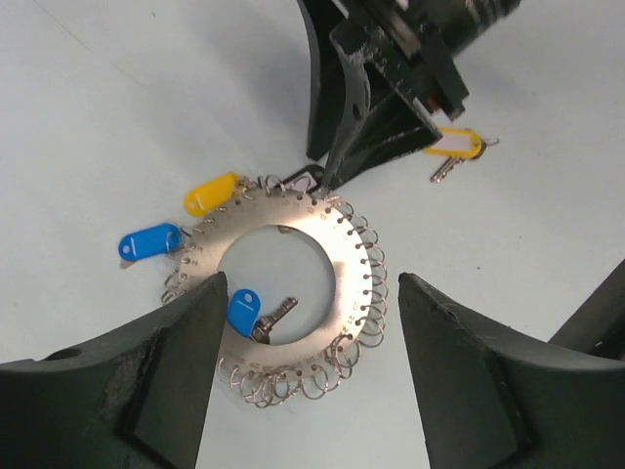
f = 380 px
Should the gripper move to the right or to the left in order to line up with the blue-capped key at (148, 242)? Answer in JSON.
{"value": "left"}
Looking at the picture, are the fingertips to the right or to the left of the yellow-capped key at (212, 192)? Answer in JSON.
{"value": "right"}
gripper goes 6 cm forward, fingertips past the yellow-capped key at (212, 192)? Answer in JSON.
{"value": false}
